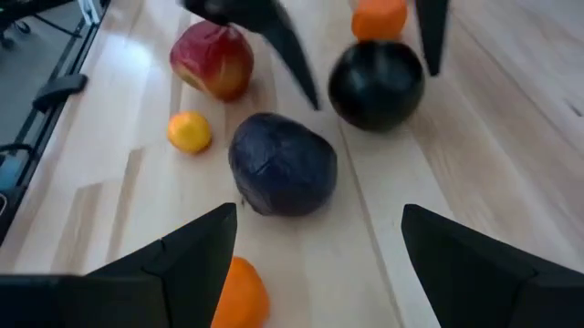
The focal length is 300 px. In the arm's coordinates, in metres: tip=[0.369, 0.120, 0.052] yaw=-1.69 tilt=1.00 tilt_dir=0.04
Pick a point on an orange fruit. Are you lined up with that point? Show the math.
Orange fruit: at (189, 128)
Going straight down, the gripper lands at: (342, 267)
Error right in the picture ≈ -0.099 m
Error up in the picture ≈ 0.100 m
Picture right, in the arm's axes = (cos(yaw), sin(yaw)) = (cos(-1.69), sin(-1.69)) = (-0.119, -0.993)
Picture up, in the arm's axes = (-sin(yaw), cos(yaw)) = (0.993, -0.119)
Move = error right × picture right + error up × picture up = -0.099 × (-0.119, -0.993) + 0.100 × (0.993, -0.119) = (0.111, 0.086) m
Target = tip + move = (0.369, 0.120) + (0.111, 0.086) = (0.480, 0.206) m
Distance to move = √(0.111² + 0.086²) = 0.140 m
Lined up (within 0.02 m)? 0.140 ≥ 0.02, so no
